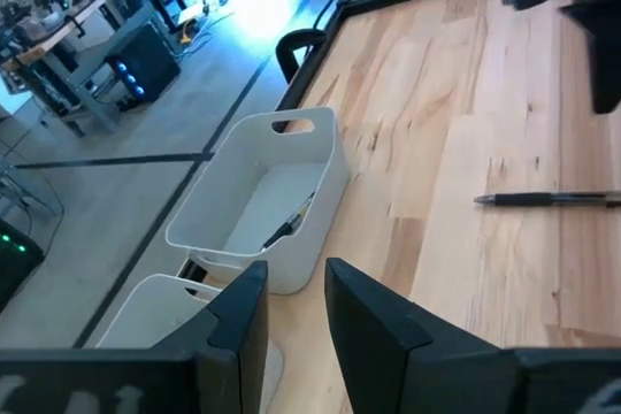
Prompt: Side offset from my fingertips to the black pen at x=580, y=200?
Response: Looks like 10 in right.

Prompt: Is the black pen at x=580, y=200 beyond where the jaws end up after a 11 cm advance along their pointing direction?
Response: Yes

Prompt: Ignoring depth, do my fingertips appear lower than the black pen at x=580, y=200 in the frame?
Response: Yes.

